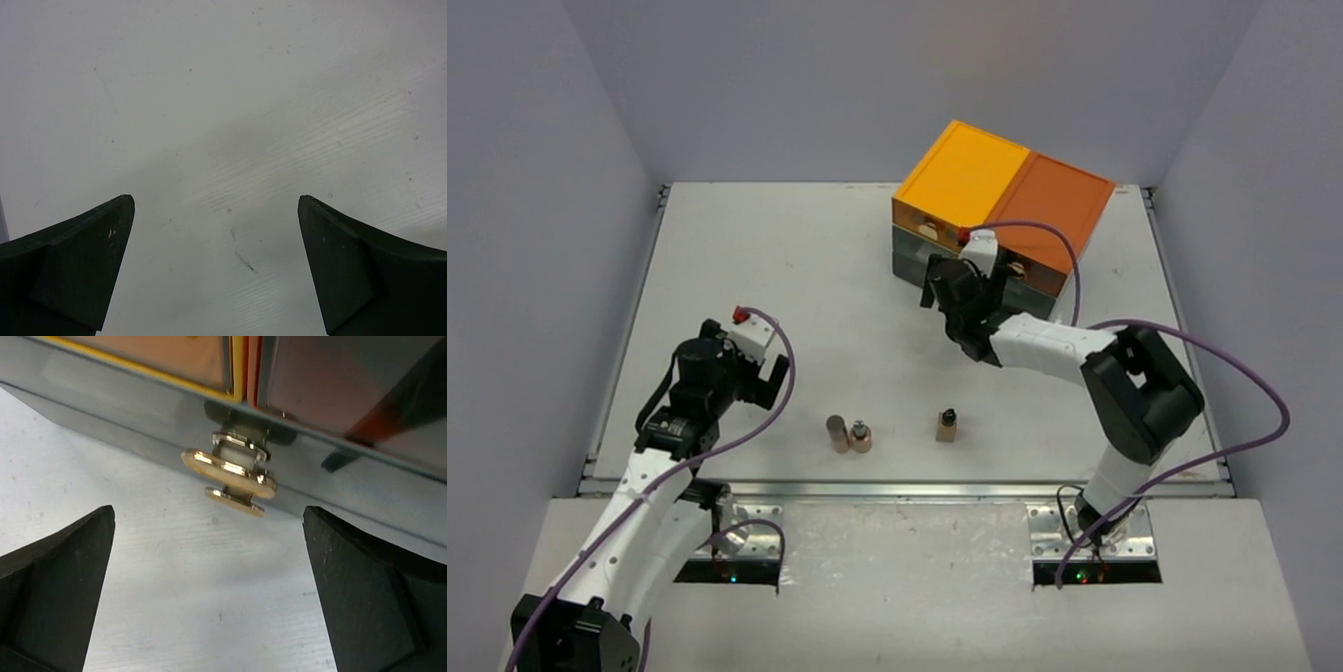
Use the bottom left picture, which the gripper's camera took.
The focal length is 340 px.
[request] How big is the gap between the gripper tips and the gold knob at (228, 472)? Use a full sentence.
[reply] Right now, the gold knob at (228, 472) is 3.1 cm from the gripper tips.
